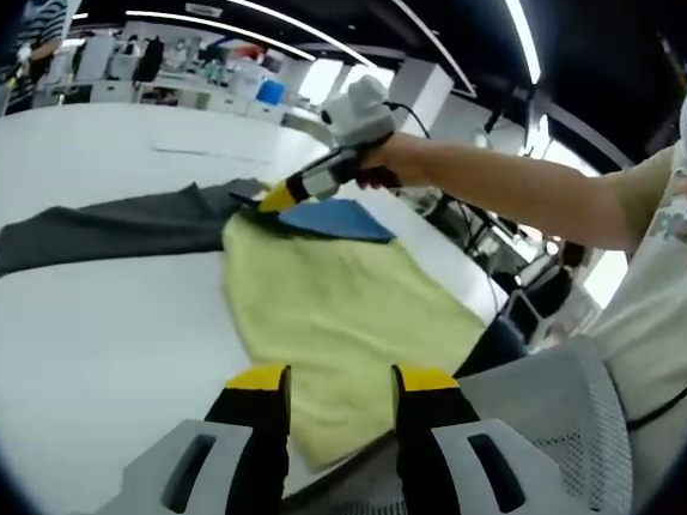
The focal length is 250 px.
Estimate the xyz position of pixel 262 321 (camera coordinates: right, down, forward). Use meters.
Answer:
(-0.069, 0.055, 0.206)

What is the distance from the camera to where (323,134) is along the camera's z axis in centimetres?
291.7

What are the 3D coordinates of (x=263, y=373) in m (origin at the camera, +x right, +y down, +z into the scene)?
(-0.033, 0.047, 0.093)

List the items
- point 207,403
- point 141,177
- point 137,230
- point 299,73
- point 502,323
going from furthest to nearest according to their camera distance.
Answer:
point 299,73
point 502,323
point 141,177
point 137,230
point 207,403

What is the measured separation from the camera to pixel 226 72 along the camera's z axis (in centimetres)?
390.5

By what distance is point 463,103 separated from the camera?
12.310ft

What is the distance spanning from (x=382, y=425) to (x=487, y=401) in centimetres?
10.5

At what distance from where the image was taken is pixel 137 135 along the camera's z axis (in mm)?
395

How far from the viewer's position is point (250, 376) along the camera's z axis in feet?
0.294

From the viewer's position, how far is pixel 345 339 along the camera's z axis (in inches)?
9.21

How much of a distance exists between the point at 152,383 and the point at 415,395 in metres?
0.160

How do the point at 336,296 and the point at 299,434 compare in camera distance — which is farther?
the point at 336,296

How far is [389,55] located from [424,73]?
1175 mm

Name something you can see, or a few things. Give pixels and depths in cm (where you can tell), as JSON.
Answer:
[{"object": "blue panel", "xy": [336, 217], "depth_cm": 44.8}, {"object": "garment", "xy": [341, 295], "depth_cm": 28.6}, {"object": "white table", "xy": [78, 325]}]

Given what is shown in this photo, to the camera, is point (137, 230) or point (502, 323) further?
point (502, 323)

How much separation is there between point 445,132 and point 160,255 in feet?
16.364

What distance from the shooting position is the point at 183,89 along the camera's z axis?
5.053ft

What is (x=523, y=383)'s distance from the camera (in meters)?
0.166
